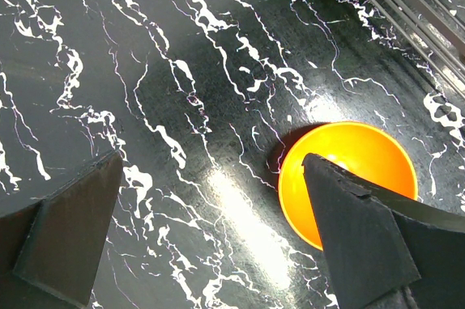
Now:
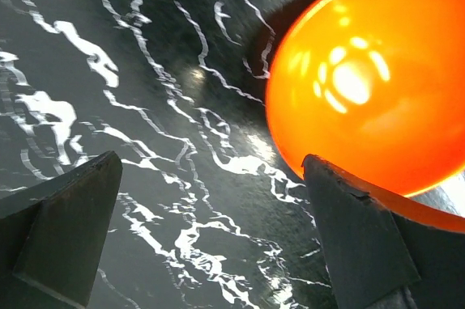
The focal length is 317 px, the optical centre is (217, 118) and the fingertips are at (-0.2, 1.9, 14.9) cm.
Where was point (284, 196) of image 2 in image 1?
[287, 259]
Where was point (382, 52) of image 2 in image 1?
[349, 164]
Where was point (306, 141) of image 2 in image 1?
[302, 214]
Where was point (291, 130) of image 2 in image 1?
[292, 203]
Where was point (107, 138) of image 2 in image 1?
[170, 202]
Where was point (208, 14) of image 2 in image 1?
[247, 131]
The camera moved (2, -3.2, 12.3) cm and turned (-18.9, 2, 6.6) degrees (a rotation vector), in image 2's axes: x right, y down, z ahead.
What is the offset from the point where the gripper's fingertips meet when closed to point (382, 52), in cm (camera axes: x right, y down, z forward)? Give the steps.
Same point in image 1: (349, 164)
Lens distortion: small
Corrected for the turn = (349, 164) rotated by (18.9, -2, -6.6) degrees = (336, 44)
Parallax in x = 336 - 382 = -46 px
Pixels from centre = 336 - 217 = 119 px
Depth = (focal length · move right - pixels from centre · move ahead) / parallax = (317 · 2 - 119 · 12.3) / (-46) = (634 - 1463.7) / (-46) = -829.7 / (-46) = 18.0 cm
Right of the camera = (x - centre x) · depth / focal length = (382 - 217) · 18.0 / 317 = 9.4 cm
Down from the camera = (y - centre y) · depth / focal length = (52 - 118) · 18.0 / 317 = -3.7 cm
Offset = (right, down, depth) - fingertips = (9.4, -3.7, 18.0) - (-0.2, 1.9, 14.9) = (9.6, -5.6, 3.1) cm
If I closed now, would that point be between the fingertips? no
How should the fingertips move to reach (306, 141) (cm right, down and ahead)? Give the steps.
Same point in image 1: (302, 214)
Lens distortion: small
Corrected for the turn = (302, 214) rotated by (18.9, -2, -6.6) degrees = (291, 97)
Parallax in y = 97 - 141 = -44 px
Pixels from centre = 97 - 118 = -21 px
Depth = (focal length · move down - pixels from centre · move ahead) / parallax = (317 · (-3.2) - (-21) · 12.3) / (-44) = (-1014.4 - (-258.3)) / (-44) = -756.1 / (-44) = 17.2 cm
Right of the camera = (x - centre x) · depth / focal length = (306 - 217) · 17.2 / 317 = 4.8 cm
Down from the camera = (y - centre y) · depth / focal length = (141 - 118) · 17.2 / 317 = 1.2 cm
Offset = (right, down, depth) - fingertips = (4.8, 1.2, 17.2) - (-0.2, 1.9, 14.9) = (5.0, -0.7, 2.3) cm
If I closed now, would that point be between the fingertips? no
